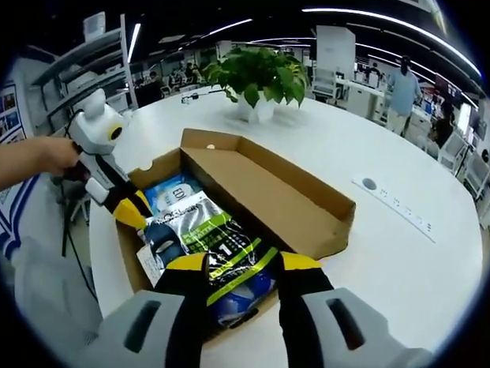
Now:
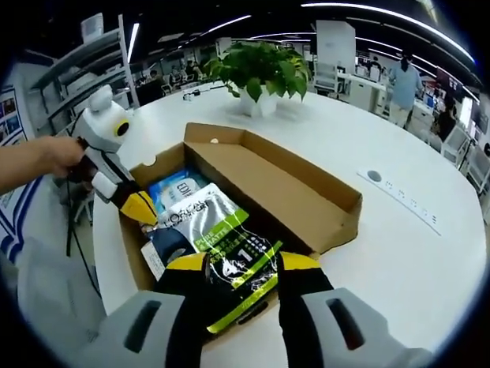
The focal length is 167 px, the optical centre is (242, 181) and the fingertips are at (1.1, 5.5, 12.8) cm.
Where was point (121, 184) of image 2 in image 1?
[113, 189]
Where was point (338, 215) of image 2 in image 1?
[331, 223]
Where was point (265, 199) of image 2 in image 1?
[258, 207]
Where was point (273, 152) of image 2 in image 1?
[268, 159]
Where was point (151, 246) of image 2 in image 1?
[147, 250]
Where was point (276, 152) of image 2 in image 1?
[271, 159]
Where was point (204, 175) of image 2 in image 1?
[200, 182]
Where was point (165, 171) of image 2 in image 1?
[161, 176]
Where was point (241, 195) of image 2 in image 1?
[234, 203]
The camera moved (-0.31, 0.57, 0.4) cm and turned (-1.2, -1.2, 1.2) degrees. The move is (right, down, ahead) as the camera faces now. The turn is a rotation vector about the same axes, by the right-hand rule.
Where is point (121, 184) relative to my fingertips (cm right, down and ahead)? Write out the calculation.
Match in image 1: (113, 189)
Lens distortion: too large to triangulate
Depth ~ 16.2 cm
Right of the camera ~ -14.6 cm
Down from the camera ~ 0.4 cm
Offset = (right, down, depth) - fingertips = (-14.6, 0.4, 16.2) - (1.1, 5.5, 12.8) = (-15.7, -5.1, 3.4) cm
If I closed now, would that point be between the fingertips? no
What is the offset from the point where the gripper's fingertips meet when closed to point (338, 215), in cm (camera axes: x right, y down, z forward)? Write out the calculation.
Match in image 1: (331, 223)
Lens distortion: too large to triangulate
Depth ~ 21.3 cm
Right of the camera ~ 14.1 cm
Down from the camera ~ 5.0 cm
Offset = (right, down, depth) - fingertips = (14.1, 5.0, 21.3) - (1.1, 5.5, 12.8) = (13.0, -0.5, 8.5) cm
If I closed now, would that point be between the fingertips? no
